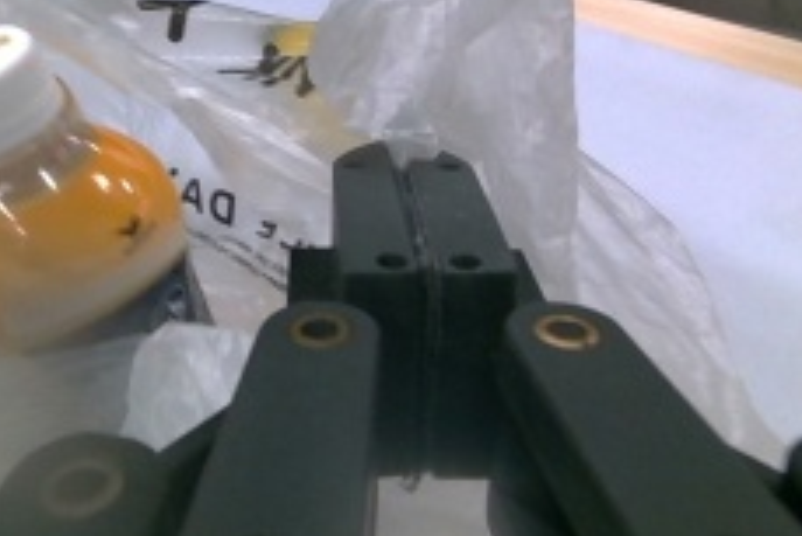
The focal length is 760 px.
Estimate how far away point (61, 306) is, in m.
0.161
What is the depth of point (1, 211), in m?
0.160
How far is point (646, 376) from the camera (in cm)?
6.4
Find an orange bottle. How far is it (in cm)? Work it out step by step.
Position in the image: (54, 243)
Edges: (2, 26), (80, 339)
Size in pixels = √((80 − 2)² + (339 − 26)²) = 323 px
True size ≈ 6.9 cm
Depth = focal length × true size ÷ size in pixels = 760 × 6.9 ÷ 323 = 16.2 cm
